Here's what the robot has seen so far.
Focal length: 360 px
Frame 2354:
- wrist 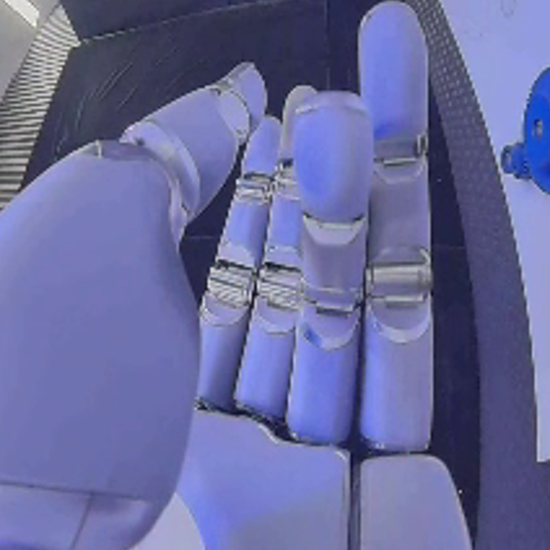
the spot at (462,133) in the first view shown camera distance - 320 millimetres
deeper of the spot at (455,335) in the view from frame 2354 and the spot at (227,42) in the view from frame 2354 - the spot at (227,42) in the view from frame 2354
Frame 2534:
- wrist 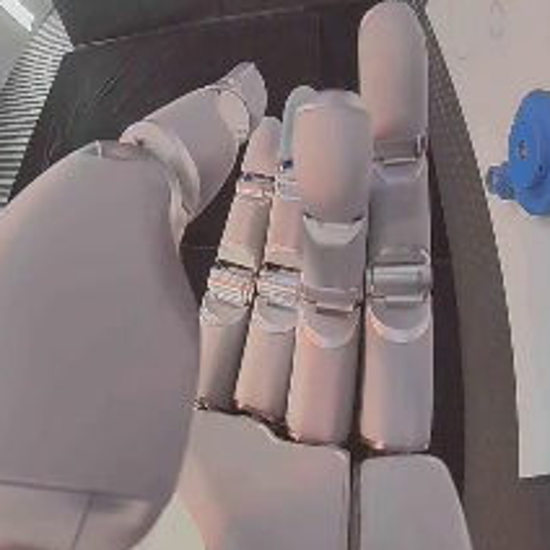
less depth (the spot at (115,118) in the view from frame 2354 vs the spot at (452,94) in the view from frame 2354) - the spot at (452,94) in the view from frame 2354
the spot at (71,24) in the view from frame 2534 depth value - 1122 millimetres
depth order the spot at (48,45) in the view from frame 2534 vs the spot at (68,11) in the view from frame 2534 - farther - the spot at (48,45) in the view from frame 2534
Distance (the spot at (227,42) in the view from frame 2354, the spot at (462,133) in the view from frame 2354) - 946 millimetres
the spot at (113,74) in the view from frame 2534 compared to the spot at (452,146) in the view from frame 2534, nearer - the spot at (452,146) in the view from frame 2534
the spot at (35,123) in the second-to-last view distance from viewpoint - 1115 millimetres
